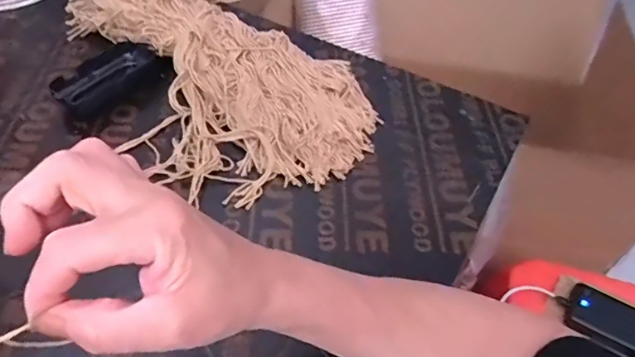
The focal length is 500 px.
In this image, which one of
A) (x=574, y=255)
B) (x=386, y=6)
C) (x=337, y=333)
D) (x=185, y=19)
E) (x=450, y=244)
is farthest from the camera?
(x=386, y=6)

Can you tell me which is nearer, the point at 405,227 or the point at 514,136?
the point at 405,227

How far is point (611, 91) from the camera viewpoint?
1.064 meters

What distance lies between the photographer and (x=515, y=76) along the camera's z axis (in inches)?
43.74

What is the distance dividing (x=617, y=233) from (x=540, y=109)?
472 mm

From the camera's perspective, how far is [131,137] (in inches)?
20.01

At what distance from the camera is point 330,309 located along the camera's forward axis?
278 millimetres

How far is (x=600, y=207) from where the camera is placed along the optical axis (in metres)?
0.780

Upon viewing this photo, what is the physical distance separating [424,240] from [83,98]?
0.374 metres

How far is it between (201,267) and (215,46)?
1.190 feet

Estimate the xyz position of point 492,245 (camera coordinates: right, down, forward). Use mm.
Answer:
(260, 99, 747)

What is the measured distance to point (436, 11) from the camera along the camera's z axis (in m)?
1.072

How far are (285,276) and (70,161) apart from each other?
120mm

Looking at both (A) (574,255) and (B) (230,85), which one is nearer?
(B) (230,85)

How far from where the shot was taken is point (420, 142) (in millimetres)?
517

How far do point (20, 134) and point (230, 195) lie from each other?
0.738 ft

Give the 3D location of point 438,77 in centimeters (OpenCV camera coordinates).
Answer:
(29.6, -24.8, 123.1)

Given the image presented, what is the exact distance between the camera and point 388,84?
0.571 meters

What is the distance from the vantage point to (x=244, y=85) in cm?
50.9

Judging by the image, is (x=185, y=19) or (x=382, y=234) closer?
(x=382, y=234)

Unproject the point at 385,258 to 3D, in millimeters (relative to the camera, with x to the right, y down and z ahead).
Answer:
(57, 67, 424)

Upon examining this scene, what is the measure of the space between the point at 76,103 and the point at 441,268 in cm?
39.7

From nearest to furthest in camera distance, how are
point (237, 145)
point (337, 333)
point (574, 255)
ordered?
point (337, 333) → point (237, 145) → point (574, 255)
